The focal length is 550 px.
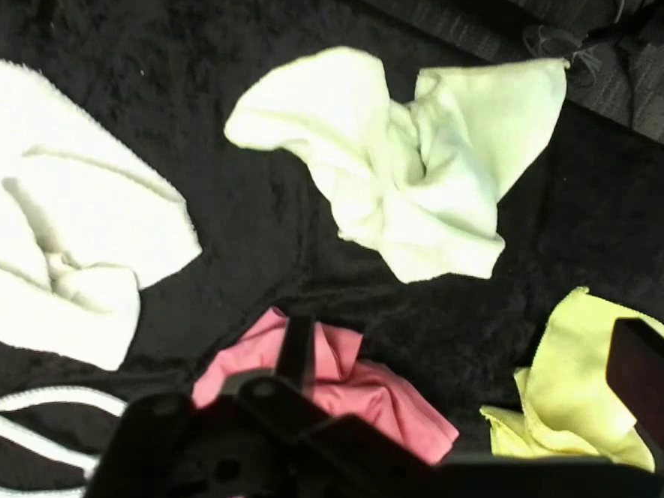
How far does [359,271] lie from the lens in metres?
0.46

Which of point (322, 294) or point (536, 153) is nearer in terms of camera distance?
point (536, 153)

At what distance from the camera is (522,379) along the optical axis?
1.496 feet

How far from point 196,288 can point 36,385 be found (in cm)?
17.8

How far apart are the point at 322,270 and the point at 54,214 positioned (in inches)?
8.40

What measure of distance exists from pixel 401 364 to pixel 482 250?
142 millimetres

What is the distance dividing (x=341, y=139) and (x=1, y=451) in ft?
1.42

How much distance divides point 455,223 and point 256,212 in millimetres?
165

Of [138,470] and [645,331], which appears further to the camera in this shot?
[645,331]

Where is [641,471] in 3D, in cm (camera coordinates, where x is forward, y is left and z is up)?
(9.1, -5.3, -3.8)

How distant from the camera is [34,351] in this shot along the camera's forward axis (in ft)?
1.63

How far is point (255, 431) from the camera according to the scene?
0.11m

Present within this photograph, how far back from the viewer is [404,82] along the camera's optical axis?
0.42 m

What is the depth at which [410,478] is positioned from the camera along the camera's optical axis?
81mm

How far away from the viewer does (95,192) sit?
43.9 cm

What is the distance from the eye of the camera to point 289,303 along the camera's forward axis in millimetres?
473

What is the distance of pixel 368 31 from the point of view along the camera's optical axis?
41.2 cm

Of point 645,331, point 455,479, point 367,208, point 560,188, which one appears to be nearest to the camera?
point 455,479

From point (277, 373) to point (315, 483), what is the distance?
38 millimetres

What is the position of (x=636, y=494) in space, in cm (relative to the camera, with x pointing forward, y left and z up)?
(8.5, -4.9, -3.9)

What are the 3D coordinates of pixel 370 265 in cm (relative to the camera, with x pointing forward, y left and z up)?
(45.9, -3.2, -1.4)

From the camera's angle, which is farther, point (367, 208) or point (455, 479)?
point (367, 208)

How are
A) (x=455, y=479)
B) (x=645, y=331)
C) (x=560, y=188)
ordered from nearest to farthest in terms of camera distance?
(x=455, y=479), (x=645, y=331), (x=560, y=188)
